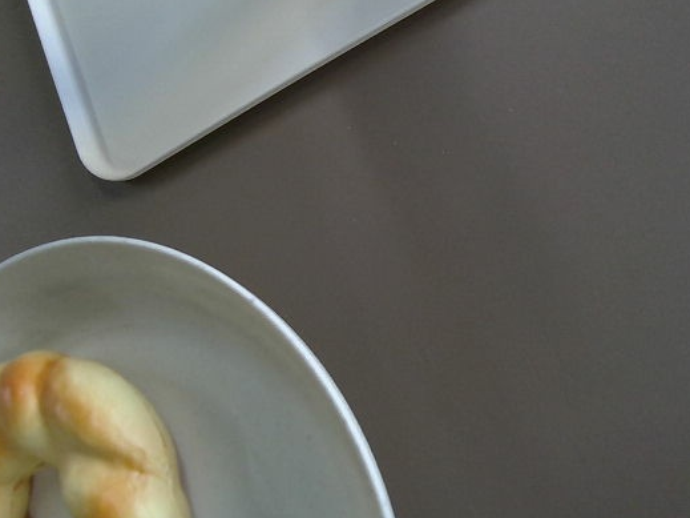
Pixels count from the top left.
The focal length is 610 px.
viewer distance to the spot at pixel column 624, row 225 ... 31.5 cm
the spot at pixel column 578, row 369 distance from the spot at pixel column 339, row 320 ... 13.2 cm
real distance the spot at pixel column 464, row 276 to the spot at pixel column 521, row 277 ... 3.0 cm
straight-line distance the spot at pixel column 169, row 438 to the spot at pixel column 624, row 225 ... 24.4 cm
